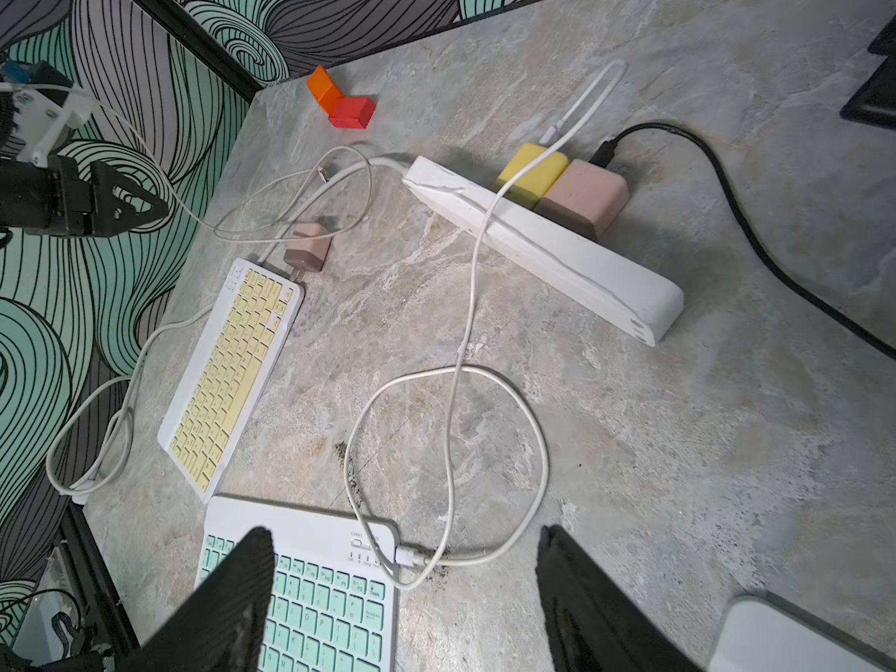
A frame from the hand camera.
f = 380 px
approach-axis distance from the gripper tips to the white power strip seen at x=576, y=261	147 mm
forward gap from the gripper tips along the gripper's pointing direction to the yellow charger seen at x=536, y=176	221 mm
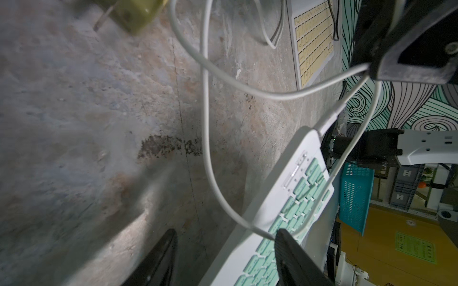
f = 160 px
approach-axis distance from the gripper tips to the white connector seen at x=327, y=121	52 mm
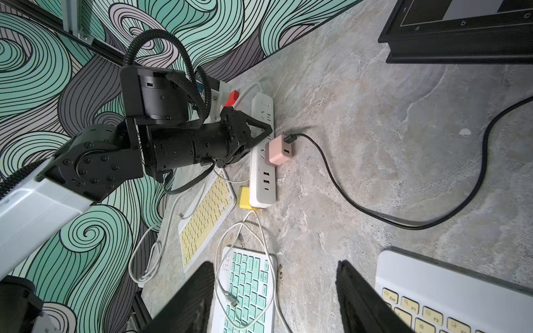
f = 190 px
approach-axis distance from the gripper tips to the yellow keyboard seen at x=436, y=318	32 mm
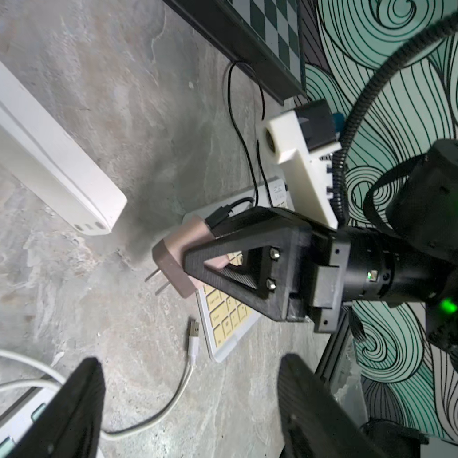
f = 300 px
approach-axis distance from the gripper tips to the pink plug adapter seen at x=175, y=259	104 mm
